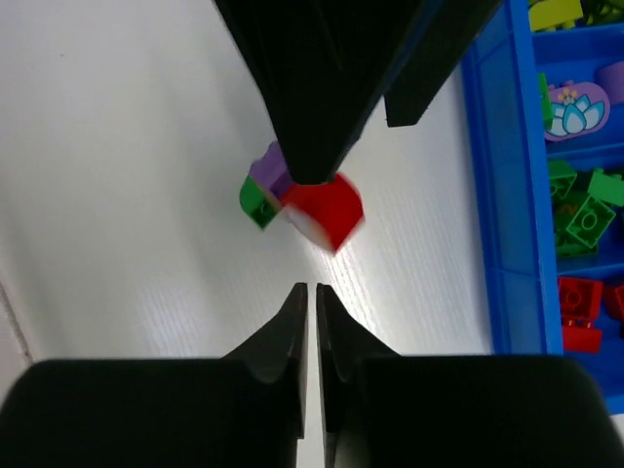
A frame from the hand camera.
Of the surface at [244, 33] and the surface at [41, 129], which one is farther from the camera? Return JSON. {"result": "surface at [41, 129]"}
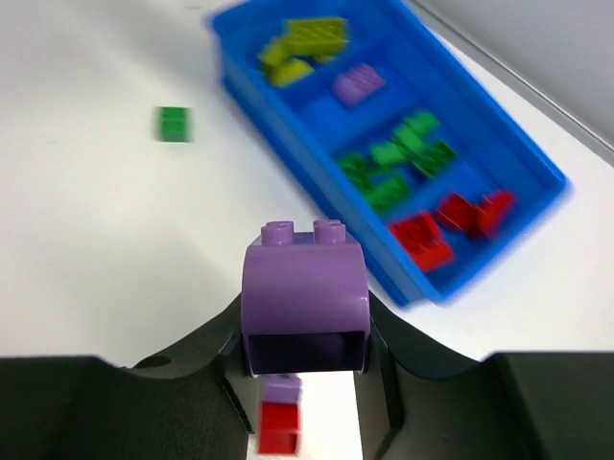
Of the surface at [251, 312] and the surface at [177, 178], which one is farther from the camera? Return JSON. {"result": "surface at [177, 178]"}
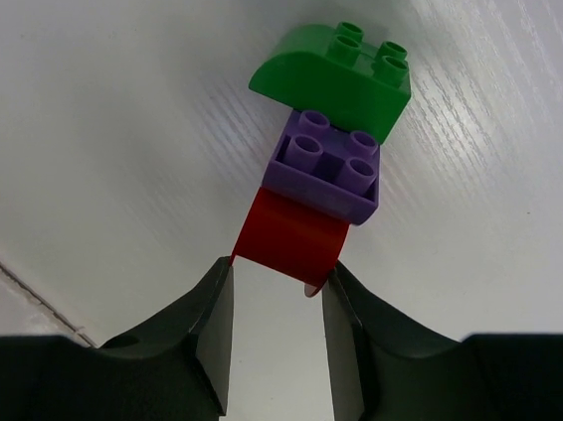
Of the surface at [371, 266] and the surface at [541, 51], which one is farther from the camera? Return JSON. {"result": "surface at [371, 266]"}
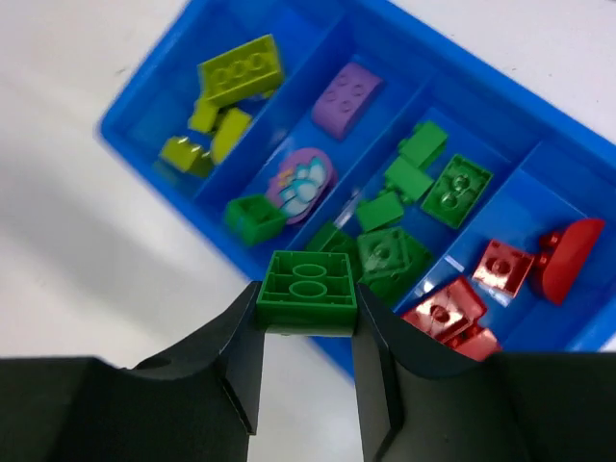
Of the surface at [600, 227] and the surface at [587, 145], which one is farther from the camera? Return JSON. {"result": "surface at [600, 227]"}
